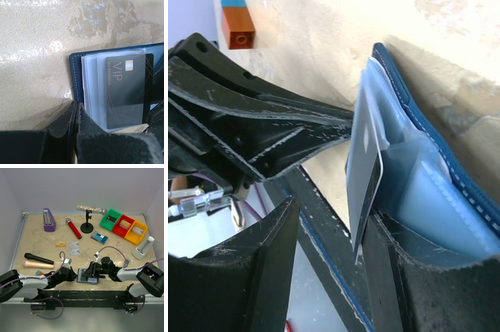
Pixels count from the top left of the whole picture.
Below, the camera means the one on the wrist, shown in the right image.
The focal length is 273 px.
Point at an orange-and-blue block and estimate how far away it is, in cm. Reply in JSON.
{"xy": [236, 25], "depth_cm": 32.6}
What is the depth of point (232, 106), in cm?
16.0
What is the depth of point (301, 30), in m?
0.232
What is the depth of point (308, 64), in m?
0.235
